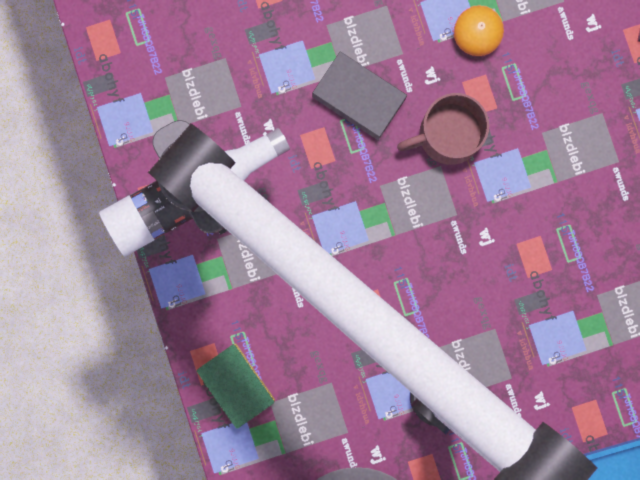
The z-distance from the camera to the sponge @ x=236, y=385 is 6 feet.
